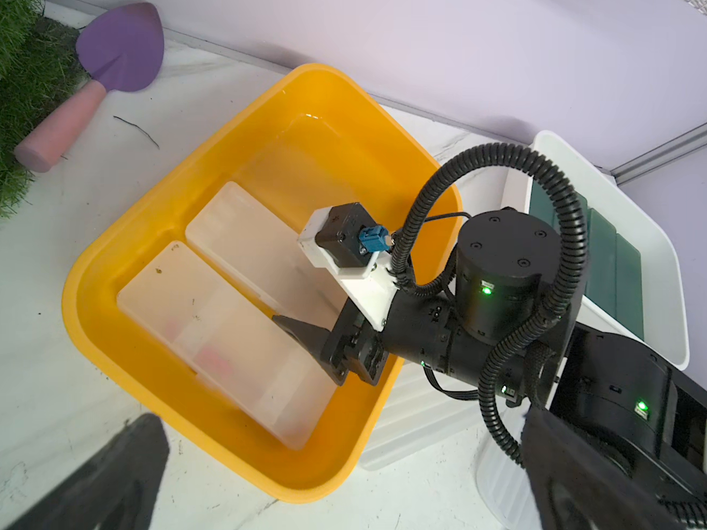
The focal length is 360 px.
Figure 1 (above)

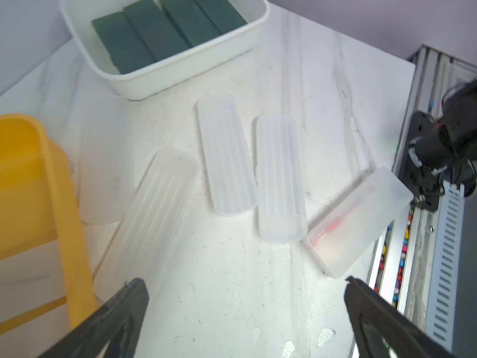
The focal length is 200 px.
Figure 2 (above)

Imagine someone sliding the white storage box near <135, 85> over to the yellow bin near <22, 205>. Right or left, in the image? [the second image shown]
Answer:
Left.
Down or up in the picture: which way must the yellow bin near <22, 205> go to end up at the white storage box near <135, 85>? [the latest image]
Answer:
Up.
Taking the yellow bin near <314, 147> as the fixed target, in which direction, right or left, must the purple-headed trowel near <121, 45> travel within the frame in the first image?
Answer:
Right.
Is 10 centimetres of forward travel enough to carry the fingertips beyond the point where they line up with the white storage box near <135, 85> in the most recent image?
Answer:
No.
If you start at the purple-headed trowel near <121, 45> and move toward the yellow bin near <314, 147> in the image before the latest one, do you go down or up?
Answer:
Down.
